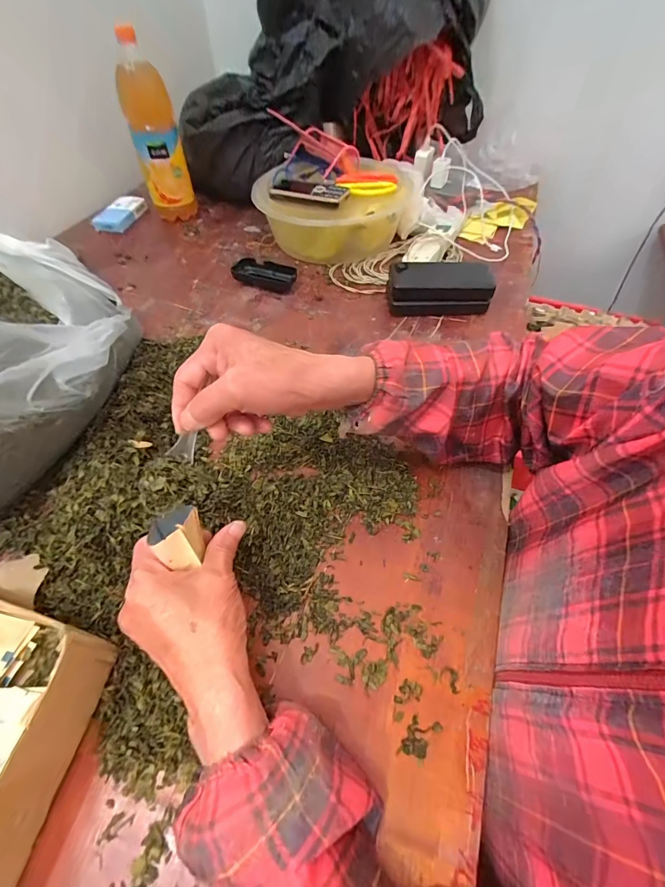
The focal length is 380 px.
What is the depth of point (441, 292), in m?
0.581
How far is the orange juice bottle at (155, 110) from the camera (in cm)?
72.4
